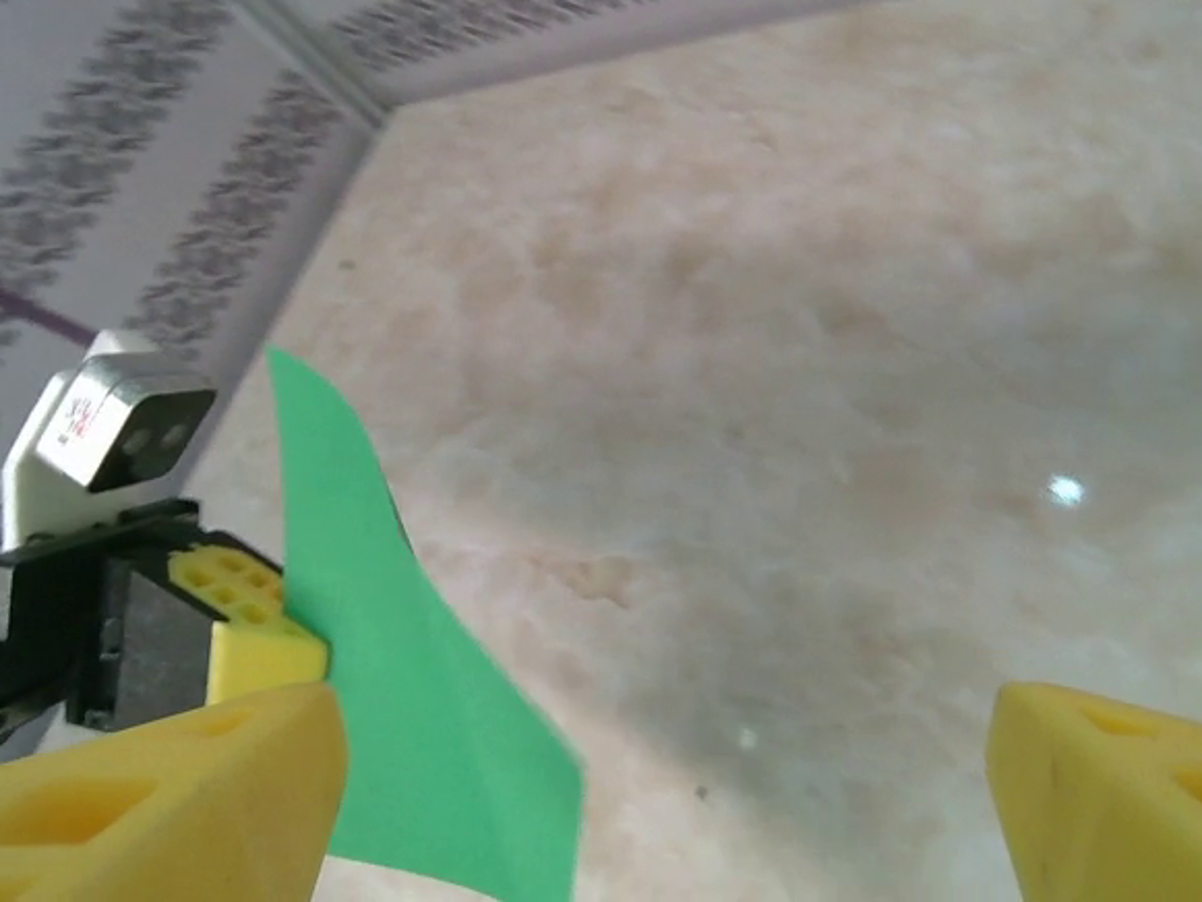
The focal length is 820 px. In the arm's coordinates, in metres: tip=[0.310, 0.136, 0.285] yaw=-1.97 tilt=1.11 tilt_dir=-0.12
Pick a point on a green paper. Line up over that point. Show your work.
Green paper: pixel (466, 789)
Spot straight below the gripper: (1023, 877)
Gap right in the picture ~ -0.135 m
Gap up in the picture ~ 0.020 m
Picture right, in the arm's axes = (cos(yaw), sin(yaw)) = (cos(-1.97), sin(-1.97)) = (-0.389, -0.921)
Picture up, in the arm's axes = (-sin(yaw), cos(yaw)) = (0.921, -0.389)
Move = gap right * picture right + gap up * picture up = -0.135 * (-0.389, -0.921) + 0.020 * (0.921, -0.389) = (0.071, 0.117) m
Target = tip + move = (0.310, 0.136) + (0.071, 0.117) = (0.381, 0.253) m
Length of the move = sqrt(0.071**2 + 0.117**2) = 0.137 m
Already lined up (within 0.02 m)? 0.137 >= 0.02, so no
